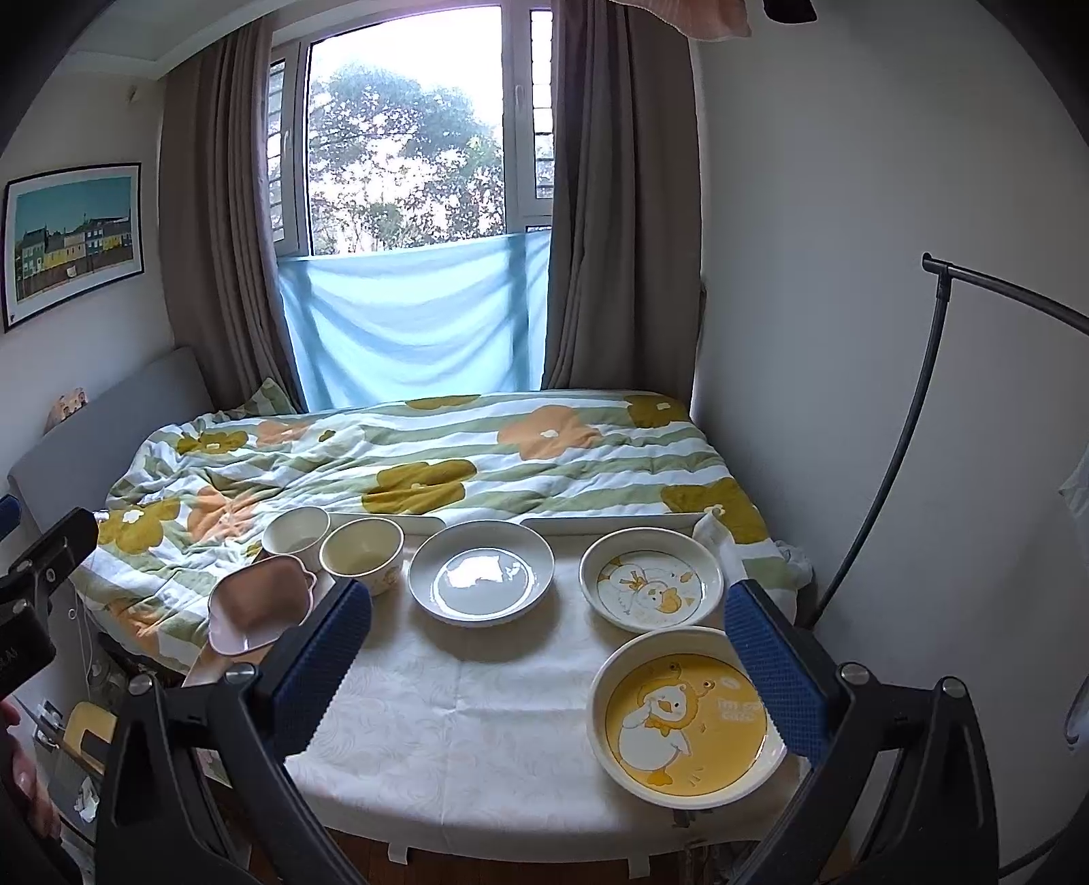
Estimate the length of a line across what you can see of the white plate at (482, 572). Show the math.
Actual size ≈ 18.6 cm
Edges: (408, 573), (553, 573)
Size in pixels = 553 − 408 = 145 px
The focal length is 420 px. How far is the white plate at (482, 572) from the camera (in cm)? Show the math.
Depth = focal length × actual size / size in pixels = 420 × 18.6 / 145 = 53.9 cm
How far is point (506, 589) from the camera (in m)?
0.499
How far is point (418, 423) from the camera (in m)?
1.314
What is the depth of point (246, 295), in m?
1.308
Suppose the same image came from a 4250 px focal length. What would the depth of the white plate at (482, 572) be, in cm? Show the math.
Depth = focal length × actual size / size in pixels = 4250 × 18.6 / 145 = 545.2 cm
